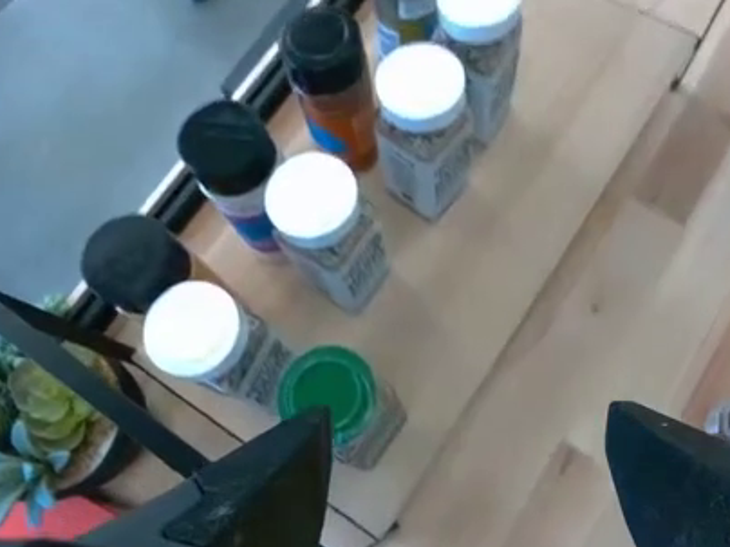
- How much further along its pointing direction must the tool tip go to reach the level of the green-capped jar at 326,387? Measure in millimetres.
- 129 mm from the fingertips.
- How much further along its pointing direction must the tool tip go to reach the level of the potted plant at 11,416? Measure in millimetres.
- 199 mm from the fingertips.
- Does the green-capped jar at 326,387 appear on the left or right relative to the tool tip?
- Left!
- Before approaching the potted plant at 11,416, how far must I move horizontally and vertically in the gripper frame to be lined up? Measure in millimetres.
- To center the potted plant at 11,416 on the tool axis, the gripper moves 240 mm left and 105 mm down.
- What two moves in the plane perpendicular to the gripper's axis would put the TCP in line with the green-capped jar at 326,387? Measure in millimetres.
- It's 46 mm left and 52 mm down in the gripper's frame.
